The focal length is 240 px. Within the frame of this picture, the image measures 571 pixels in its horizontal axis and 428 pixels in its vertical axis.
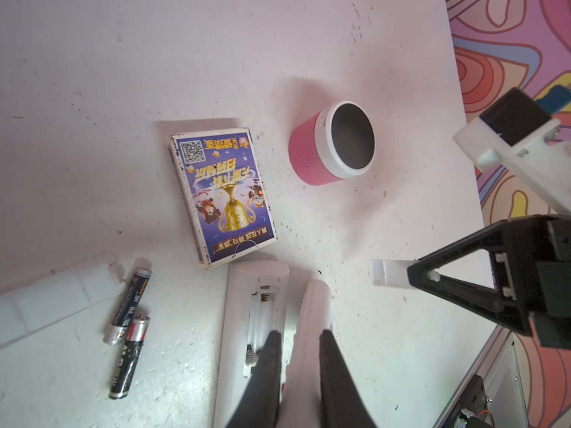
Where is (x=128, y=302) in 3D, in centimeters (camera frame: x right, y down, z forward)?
(-9.6, 5.1, 15.3)

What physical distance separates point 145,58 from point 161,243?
12.2cm

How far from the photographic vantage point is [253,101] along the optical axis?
0.22m

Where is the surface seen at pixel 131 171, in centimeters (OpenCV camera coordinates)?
(-10.2, -2.7, 16.5)

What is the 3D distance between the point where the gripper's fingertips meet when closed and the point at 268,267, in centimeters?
9.9

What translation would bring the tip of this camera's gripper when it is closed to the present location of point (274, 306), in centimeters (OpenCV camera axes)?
(-1.2, 2.0, 9.9)

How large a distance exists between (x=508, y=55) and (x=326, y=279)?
56.2 centimetres

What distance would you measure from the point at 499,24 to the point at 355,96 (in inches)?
16.56

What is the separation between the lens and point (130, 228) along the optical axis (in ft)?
0.54

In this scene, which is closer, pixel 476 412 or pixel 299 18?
pixel 299 18

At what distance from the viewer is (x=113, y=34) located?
16.5 cm

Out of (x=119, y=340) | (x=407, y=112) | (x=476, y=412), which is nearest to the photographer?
(x=119, y=340)

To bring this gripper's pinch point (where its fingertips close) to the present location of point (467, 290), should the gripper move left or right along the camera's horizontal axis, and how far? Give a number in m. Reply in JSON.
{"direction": "right", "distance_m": 0.134}

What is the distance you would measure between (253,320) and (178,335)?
0.05 metres

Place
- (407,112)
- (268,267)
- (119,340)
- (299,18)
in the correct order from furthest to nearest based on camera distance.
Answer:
(407,112)
(299,18)
(268,267)
(119,340)

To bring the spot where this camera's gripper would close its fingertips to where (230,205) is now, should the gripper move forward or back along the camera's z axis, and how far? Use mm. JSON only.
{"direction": "forward", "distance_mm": 85}

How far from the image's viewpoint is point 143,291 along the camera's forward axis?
0.17 metres

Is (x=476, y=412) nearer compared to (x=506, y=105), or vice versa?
(x=506, y=105)

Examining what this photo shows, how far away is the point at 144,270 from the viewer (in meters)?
0.16

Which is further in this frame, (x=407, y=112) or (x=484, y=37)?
(x=484, y=37)

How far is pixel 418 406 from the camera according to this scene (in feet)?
1.05

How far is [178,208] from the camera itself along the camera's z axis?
17.9 cm

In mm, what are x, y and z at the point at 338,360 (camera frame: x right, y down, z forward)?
(15, 39, 68)

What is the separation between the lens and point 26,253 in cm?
13.9

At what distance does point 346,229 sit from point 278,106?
14.2 cm

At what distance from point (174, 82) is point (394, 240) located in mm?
293

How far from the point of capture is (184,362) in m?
0.17
